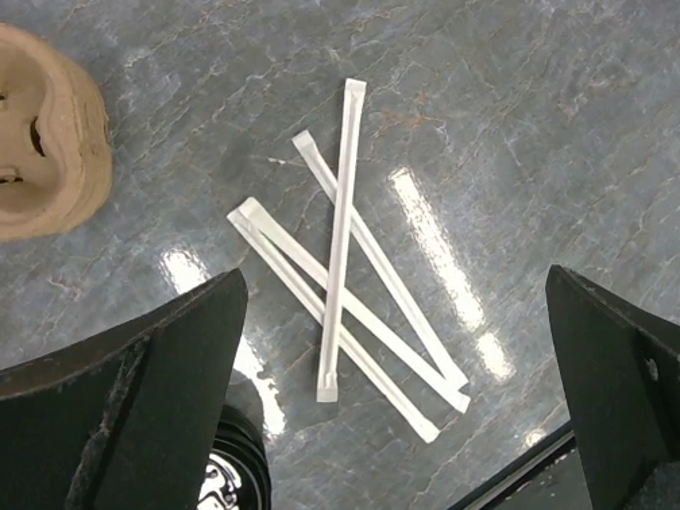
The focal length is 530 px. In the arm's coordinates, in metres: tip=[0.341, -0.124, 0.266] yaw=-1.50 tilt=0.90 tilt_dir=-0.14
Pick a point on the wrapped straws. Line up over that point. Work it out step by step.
Wrapped straws: pixel (340, 250)
Where the gripper would land: (310, 236)
Error right in the picture: about 0.022 m
Error up in the picture: about -0.011 m
Picture right, in the arm's axes = (cos(yaw), sin(yaw)) = (cos(-1.50), sin(-1.50)) = (0.071, -0.997)
Picture up, in the arm's axes = (-sin(yaw), cos(yaw)) = (0.997, 0.071)
Move = error right * picture right + error up * picture up = 0.022 * (0.071, -0.997) + (-0.011) * (0.997, 0.071) = (-0.009, -0.023) m
Target = tip + move = (0.341, -0.124) + (-0.009, -0.023) = (0.332, -0.147) m
Length of the move = sqrt((-0.009)^2 + (-0.023)^2) = 0.025 m
Lined up before moving (within 0.02 m)? 0.025 >= 0.02, so no
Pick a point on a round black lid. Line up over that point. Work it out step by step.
Round black lid: pixel (230, 489)
Where the gripper would land: (310, 236)
Error right in the picture: about -0.056 m
Error up in the picture: about -0.155 m
Picture right, in the arm's axes = (cos(yaw), sin(yaw)) = (cos(-1.50), sin(-1.50)) = (0.071, -0.997)
Picture up, in the arm's axes = (-sin(yaw), cos(yaw)) = (0.997, 0.071)
Move = error right * picture right + error up * picture up = -0.056 * (0.071, -0.997) + (-0.155) * (0.997, 0.071) = (-0.159, 0.045) m
Target = tip + move = (0.341, -0.124) + (-0.159, 0.045) = (0.182, -0.079) m
Length of the move = sqrt((-0.159)^2 + 0.045^2) = 0.165 m
Lined up before moving (within 0.02 m)? 0.165 >= 0.02, so no
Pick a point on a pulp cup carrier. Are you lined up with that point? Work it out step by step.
Pulp cup carrier: pixel (29, 151)
Where the gripper would land: (310, 236)
Error right in the picture: about -0.161 m
Error up in the picture: about 0.052 m
Picture right, in the arm's axes = (cos(yaw), sin(yaw)) = (cos(-1.50), sin(-1.50)) = (0.071, -0.997)
Picture up, in the arm's axes = (-sin(yaw), cos(yaw)) = (0.997, 0.071)
Move = error right * picture right + error up * picture up = -0.161 * (0.071, -0.997) + 0.052 * (0.997, 0.071) = (0.040, 0.164) m
Target = tip + move = (0.341, -0.124) + (0.040, 0.164) = (0.381, 0.040) m
Length of the move = sqrt(0.040^2 + 0.164^2) = 0.169 m
Lined up (within 0.02 m)? 0.169 >= 0.02, so no
